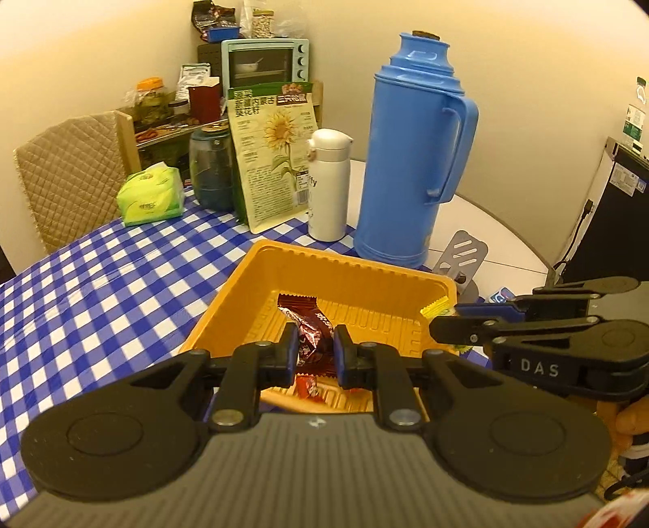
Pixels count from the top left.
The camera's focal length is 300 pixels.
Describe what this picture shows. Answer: A black gripper reaches toward a wrapped snack in a shallow tray, with a large flask, a white bottle, a snack bag and other household items on the table behind it.
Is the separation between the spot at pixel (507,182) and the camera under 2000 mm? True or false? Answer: true
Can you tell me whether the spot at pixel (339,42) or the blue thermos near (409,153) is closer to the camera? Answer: the blue thermos near (409,153)
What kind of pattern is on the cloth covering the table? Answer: Blue and white checks
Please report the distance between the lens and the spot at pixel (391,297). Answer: 395 mm
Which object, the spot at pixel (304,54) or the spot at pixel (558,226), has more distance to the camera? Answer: the spot at pixel (304,54)
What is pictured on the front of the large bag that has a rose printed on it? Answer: The flower printed on the large bag is a sunflower, not a rose.
